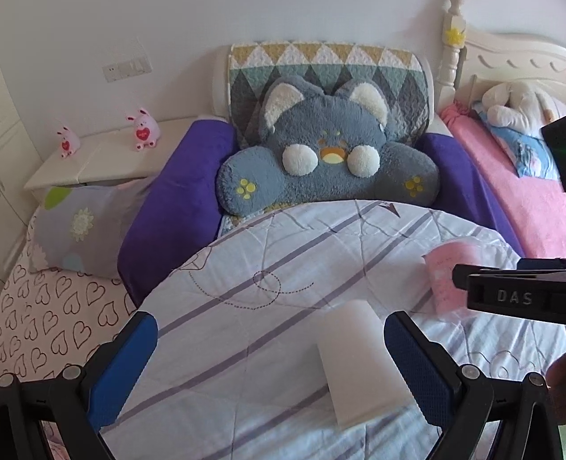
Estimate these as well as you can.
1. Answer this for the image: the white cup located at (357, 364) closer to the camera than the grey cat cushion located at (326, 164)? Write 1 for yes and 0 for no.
1
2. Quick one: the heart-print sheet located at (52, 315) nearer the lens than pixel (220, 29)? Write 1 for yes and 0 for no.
1
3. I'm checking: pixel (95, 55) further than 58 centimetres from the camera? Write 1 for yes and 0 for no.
1
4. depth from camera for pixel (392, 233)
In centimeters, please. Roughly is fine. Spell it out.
thirty-two centimetres
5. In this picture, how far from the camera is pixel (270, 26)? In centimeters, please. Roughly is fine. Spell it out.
eighty-one centimetres
